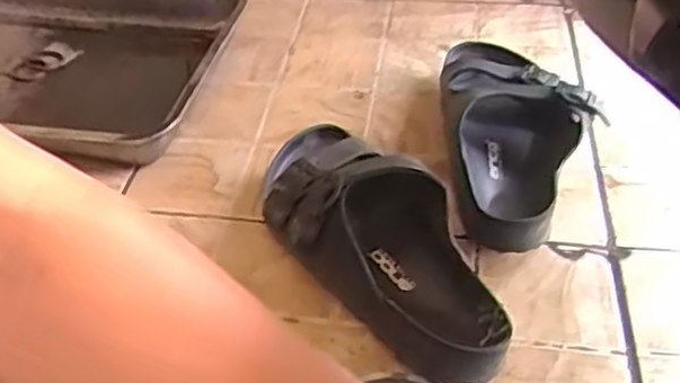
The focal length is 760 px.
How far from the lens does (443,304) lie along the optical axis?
52.7 cm

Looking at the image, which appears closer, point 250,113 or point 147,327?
point 147,327

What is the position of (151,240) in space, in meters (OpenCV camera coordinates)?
(-0.064, 0.017, 0.256)

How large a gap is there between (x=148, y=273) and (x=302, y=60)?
61.6 cm

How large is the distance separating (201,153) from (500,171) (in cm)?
27.3

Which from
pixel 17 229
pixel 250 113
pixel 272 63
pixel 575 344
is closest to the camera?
pixel 17 229

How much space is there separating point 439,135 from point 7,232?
1.594ft

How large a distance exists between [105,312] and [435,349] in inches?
10.70

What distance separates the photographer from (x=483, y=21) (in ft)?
2.919

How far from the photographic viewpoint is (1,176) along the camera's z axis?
0.239m

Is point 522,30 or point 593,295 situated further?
point 522,30

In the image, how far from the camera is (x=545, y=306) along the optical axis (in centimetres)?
55.3

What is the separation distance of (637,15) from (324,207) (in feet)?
0.792

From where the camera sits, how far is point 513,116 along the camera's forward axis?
66.4 centimetres

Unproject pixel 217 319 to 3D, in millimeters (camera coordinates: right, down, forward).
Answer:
(-41, 43, 254)

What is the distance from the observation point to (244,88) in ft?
2.560

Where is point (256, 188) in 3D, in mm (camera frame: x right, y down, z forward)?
(-72, -2, 657)

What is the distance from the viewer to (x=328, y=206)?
0.528 m

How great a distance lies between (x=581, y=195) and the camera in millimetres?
638

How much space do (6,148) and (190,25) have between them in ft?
2.120

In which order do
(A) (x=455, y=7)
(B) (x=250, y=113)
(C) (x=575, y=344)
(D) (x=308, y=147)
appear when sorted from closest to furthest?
(C) (x=575, y=344)
(D) (x=308, y=147)
(B) (x=250, y=113)
(A) (x=455, y=7)

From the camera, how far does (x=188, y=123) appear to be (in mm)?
752
